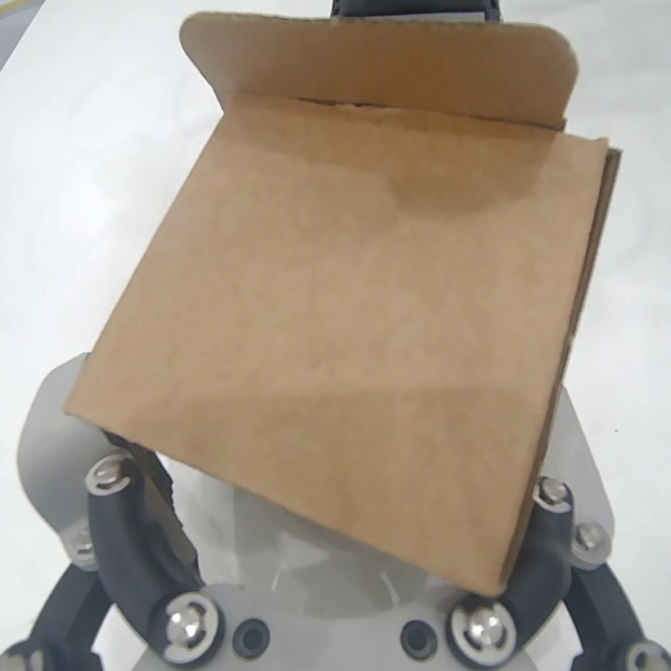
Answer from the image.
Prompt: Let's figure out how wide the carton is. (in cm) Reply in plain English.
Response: The estimated width of the carton is 8 centimeters.

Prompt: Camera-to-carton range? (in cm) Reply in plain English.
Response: Along the camera's viewing axis, the carton is 7 centimeters out.

